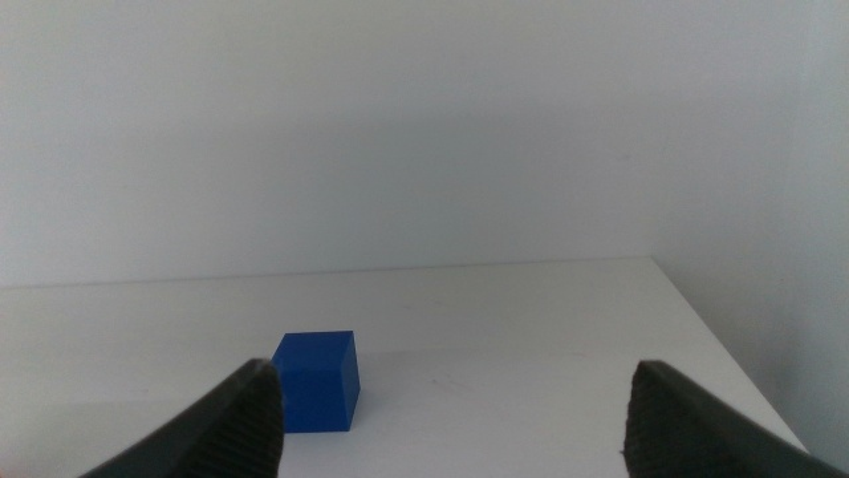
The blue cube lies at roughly 395 mm from the camera.
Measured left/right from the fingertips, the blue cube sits 75 mm to the left.
